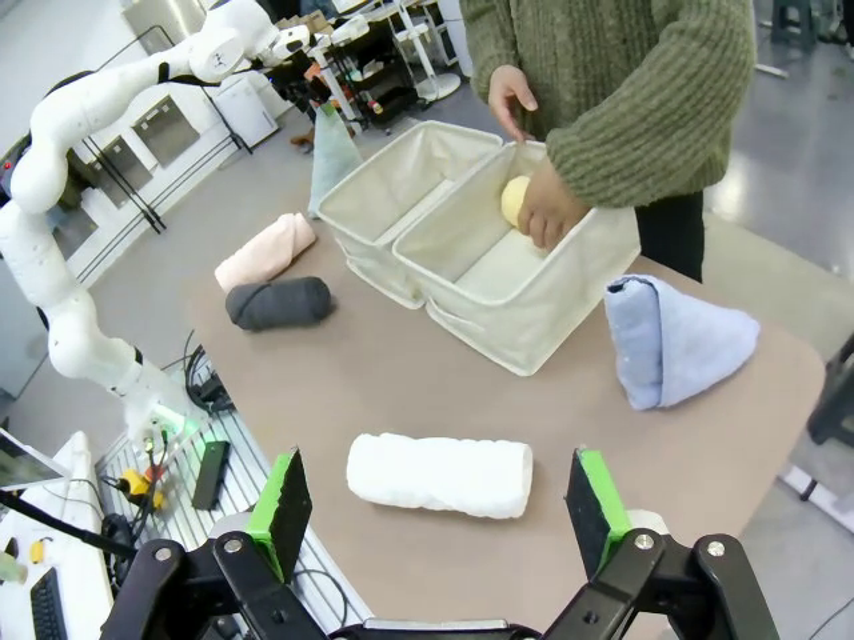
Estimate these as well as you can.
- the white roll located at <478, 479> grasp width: 81mm.
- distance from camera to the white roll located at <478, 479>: 474mm.
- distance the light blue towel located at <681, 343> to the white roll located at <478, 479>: 250mm.
